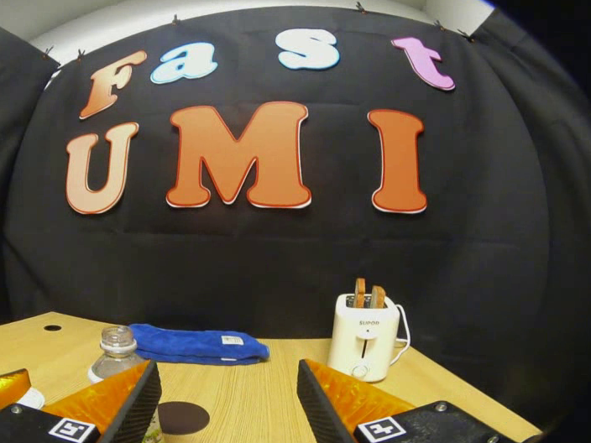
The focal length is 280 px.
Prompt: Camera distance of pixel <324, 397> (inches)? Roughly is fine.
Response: Approximately 4 inches.

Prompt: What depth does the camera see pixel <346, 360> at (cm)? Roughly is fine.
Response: Approximately 40 centimetres.

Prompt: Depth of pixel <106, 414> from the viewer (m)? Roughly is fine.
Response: Approximately 0.06 metres.

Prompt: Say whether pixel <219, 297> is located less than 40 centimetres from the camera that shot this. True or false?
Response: False.

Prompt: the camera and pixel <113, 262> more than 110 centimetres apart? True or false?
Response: False.

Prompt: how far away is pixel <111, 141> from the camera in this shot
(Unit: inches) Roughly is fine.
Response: Approximately 25 inches.

